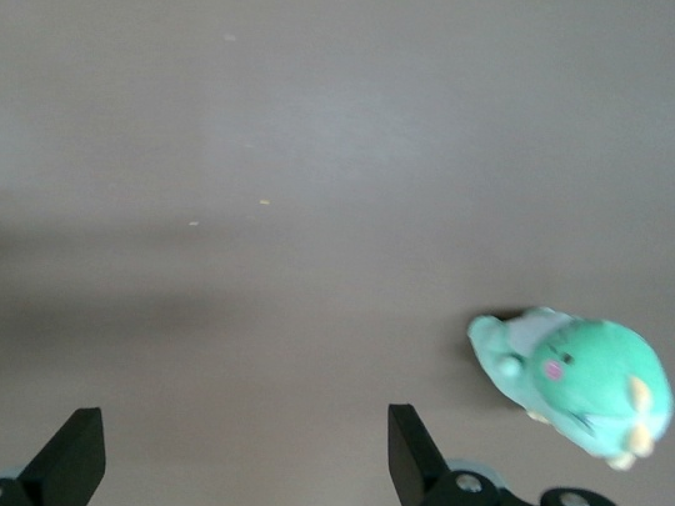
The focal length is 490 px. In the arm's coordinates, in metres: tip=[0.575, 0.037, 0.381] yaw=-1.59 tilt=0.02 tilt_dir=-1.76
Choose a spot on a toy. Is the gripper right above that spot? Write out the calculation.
Toy: at (581, 385)
Spot straight below the gripper: (258, 252)
Error right in the image ≈ 0.272 m
Error up in the image ≈ -0.093 m
Image right, in the arm's axes = (cos(yaw), sin(yaw)) = (cos(-1.59), sin(-1.59)) = (-0.019, -1.000)
Image up, in the arm's axes = (-sin(yaw), cos(yaw)) = (1.000, -0.019)
Move = error right × image right + error up × image up = 0.272 × (-0.019, -1.000) + (-0.093) × (1.000, -0.019) = (-0.098, -0.270) m
Target = tip + move = (0.575, 0.037) + (-0.098, -0.270) = (0.477, -0.233) m
Distance to move = √((-0.098)² + (-0.270)²) = 0.287 m
Lined up (within 0.02 m)? 0.287 ≥ 0.02, so no
